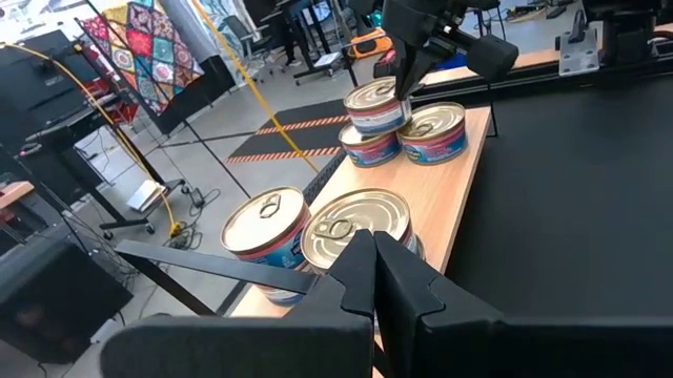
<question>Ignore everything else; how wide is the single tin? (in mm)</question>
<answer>84</answer>
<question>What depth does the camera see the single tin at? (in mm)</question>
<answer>412</answer>
